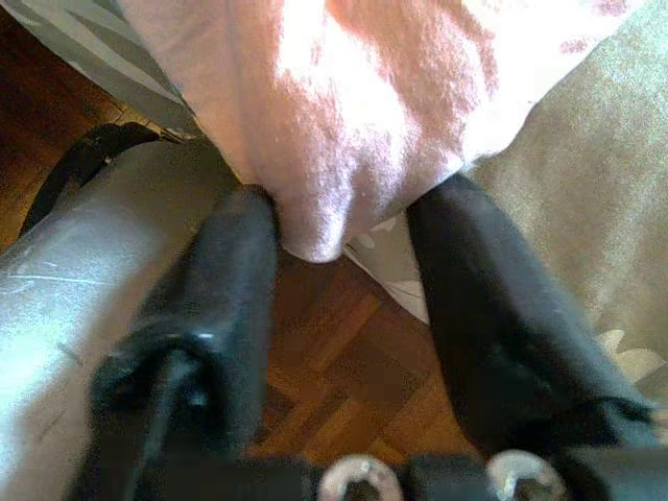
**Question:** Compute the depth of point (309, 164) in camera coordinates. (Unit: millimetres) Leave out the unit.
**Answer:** 72

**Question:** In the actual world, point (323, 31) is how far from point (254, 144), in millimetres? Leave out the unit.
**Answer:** 23

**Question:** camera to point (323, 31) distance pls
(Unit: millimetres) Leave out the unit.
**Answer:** 66

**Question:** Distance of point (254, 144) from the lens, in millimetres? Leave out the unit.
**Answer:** 77

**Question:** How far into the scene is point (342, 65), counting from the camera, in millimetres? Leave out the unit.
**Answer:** 67

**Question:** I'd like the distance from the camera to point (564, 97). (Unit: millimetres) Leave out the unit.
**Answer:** 83

